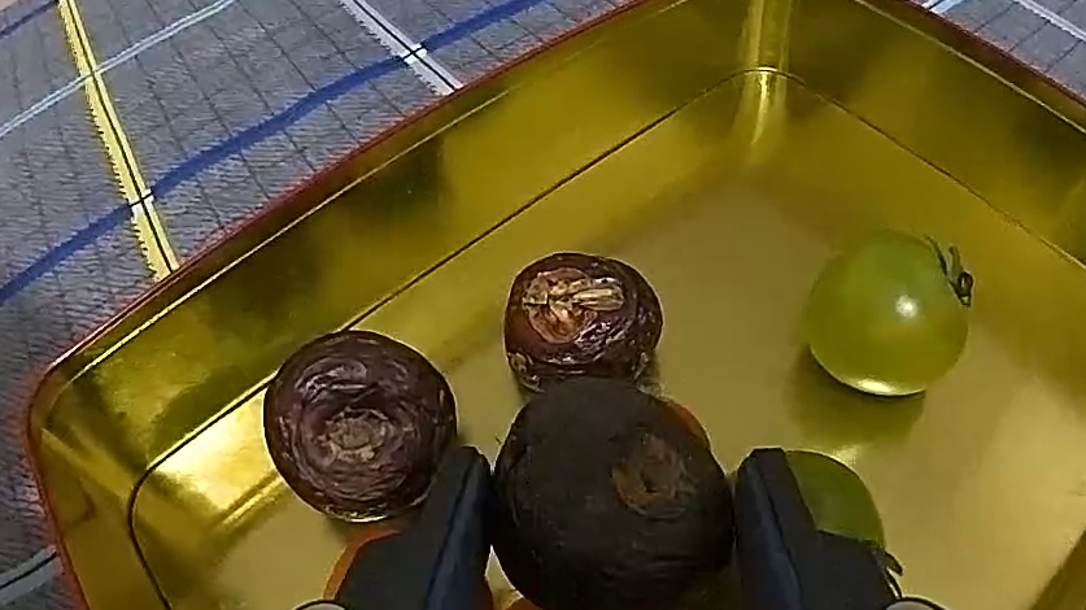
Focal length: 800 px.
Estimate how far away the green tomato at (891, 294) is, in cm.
17.6
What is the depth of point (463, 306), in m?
0.20
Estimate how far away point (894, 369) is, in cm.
16.1
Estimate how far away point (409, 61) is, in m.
0.27
